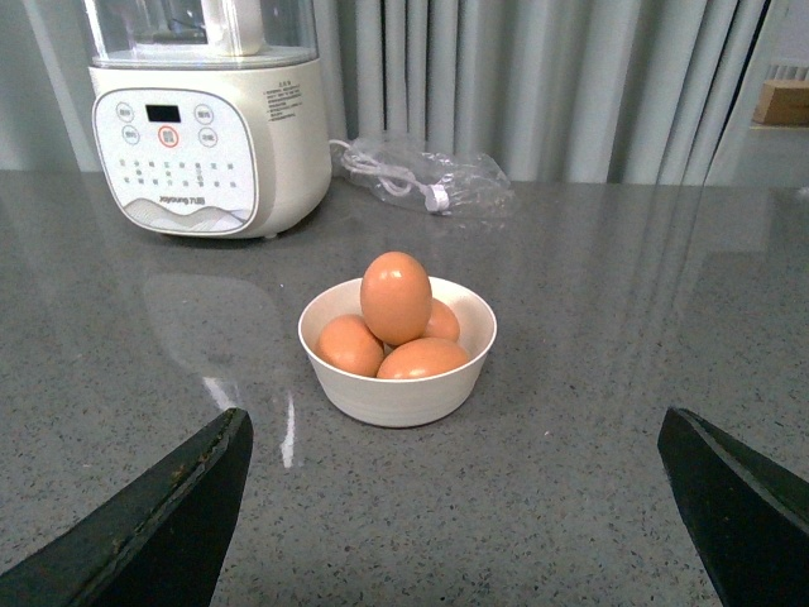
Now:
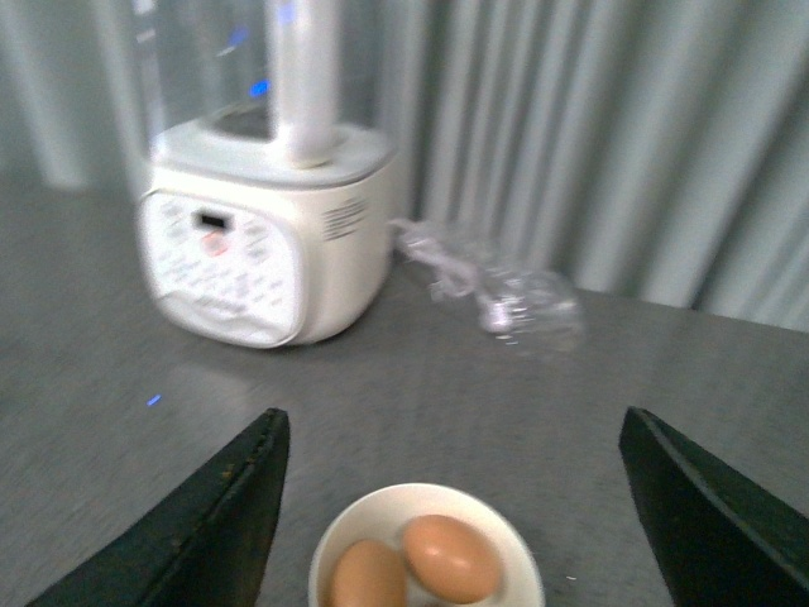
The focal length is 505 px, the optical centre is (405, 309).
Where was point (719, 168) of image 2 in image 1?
[609, 43]
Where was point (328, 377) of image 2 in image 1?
[292, 256]
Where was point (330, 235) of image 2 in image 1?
[273, 116]
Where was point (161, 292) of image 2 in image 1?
[124, 200]
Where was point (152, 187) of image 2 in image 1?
[101, 92]
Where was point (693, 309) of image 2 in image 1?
[613, 182]
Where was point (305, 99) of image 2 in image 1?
out of view
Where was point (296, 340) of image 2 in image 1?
[257, 225]
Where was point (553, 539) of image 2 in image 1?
[507, 322]
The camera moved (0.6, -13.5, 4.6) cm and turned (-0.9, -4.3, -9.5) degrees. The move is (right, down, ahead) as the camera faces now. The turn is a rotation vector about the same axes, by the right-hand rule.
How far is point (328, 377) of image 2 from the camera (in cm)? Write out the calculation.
Same point in image 1: (292, 256)
Lens distortion: small
Corrected for the turn = (292, 256) rotated by (0.9, 4.3, 9.5) degrees = (342, 234)
Shift in y = 234 - 377 = -143 px
Pixels from centre = 234 - 309 = -75 px
Depth = (focal length * move down - pixels from centre * move ahead) / shift = (505 * (-13.5) - (-75) * 4.6) / (-143) = (-6817.5 - (-345)) / (-143) = -6472.5 / (-143) = 45.3 cm
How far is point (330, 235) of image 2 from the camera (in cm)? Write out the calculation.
Same point in image 1: (273, 116)
Lens distortion: small
Corrected for the turn = (273, 116) rotated by (0.9, 4.3, 9.5) degrees = (346, 94)
Shift in y = 94 - 235 = -141 px
Pixels from centre = 94 - 309 = -215 px
Depth = (focal length * move down - pixels from centre * move ahead) / shift = (505 * (-13.5) - (-215) * 4.6) / (-141) = (-6817.5 - (-989)) / (-141) = -5828.5 / (-141) = 41.3 cm
